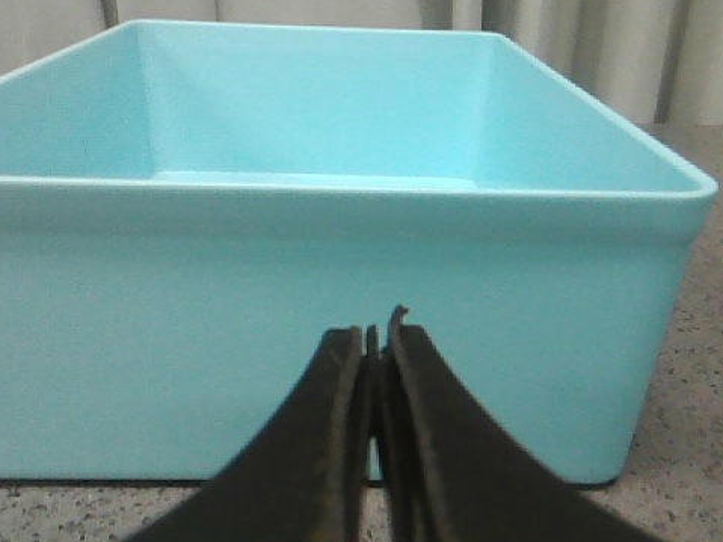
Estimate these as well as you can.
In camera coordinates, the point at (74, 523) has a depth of 23 centimeters.
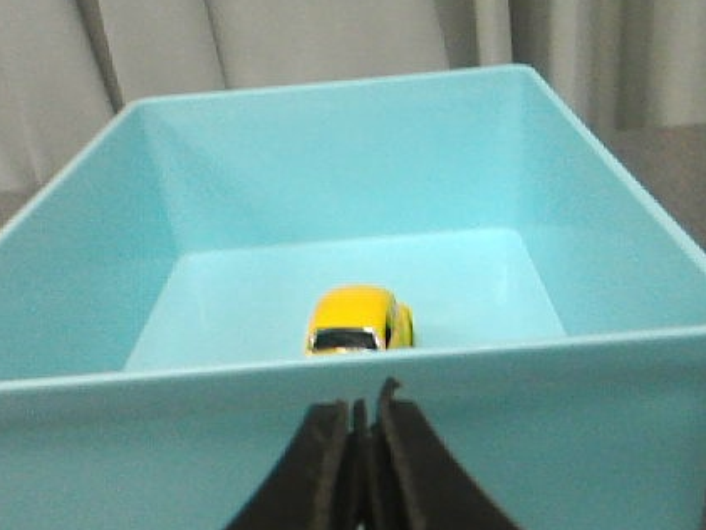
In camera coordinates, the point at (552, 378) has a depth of 21 centimeters.
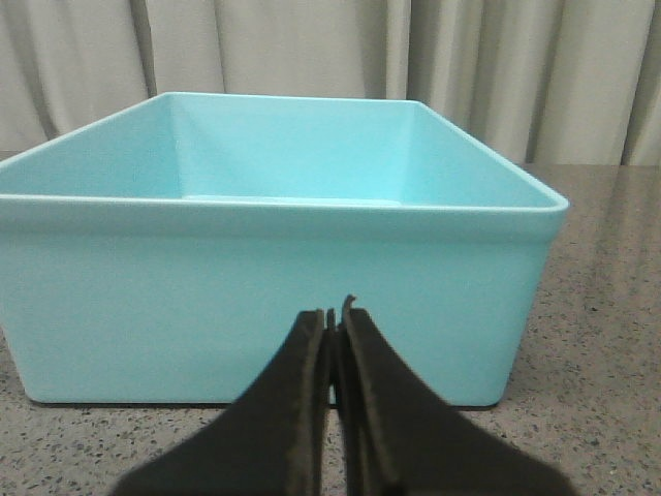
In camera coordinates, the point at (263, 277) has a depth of 20 centimeters.
